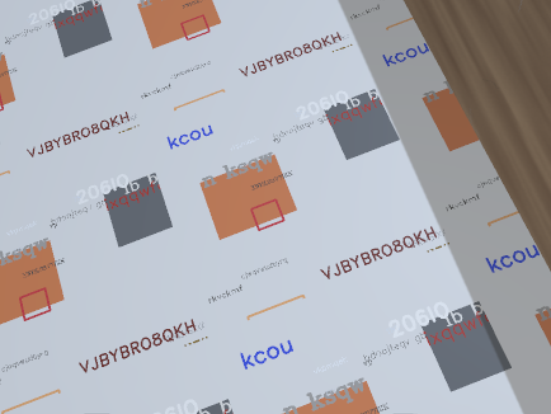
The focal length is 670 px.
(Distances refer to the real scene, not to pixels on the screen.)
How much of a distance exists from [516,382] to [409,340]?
26mm

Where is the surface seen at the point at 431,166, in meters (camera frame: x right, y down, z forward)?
(0.042, -0.011, 0.179)

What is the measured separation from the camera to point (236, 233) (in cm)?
17.9

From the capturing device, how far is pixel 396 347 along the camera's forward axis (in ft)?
0.531

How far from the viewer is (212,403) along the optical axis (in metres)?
0.163

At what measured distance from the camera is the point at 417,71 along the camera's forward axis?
0.190 metres

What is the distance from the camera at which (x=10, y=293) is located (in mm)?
181

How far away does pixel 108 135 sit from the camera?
0.196m

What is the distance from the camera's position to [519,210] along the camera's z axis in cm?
17.1

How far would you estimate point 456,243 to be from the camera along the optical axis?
170 millimetres

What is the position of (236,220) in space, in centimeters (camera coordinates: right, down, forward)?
(-1.0, 0.4, 18.0)

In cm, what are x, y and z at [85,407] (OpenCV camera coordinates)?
(-4.7, 5.0, 16.6)

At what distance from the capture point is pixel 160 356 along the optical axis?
0.169 m
